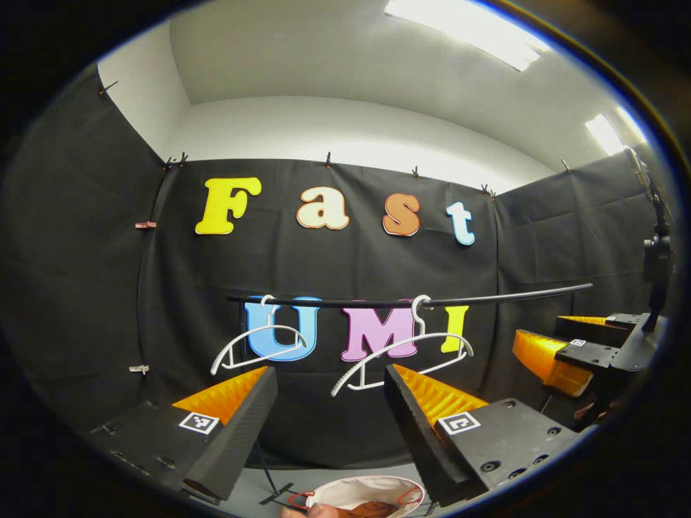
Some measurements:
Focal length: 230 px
The spot at pixel column 146, row 201 has a depth from the camera of 77 cm.
In this image, the depth of the spot at pixel column 330, row 321 is roughly 94 cm.
From the lens, the spot at pixel column 464, row 231 is about 120 cm away.
From the lens, the spot at pixel column 456, row 208 is about 122 cm away.
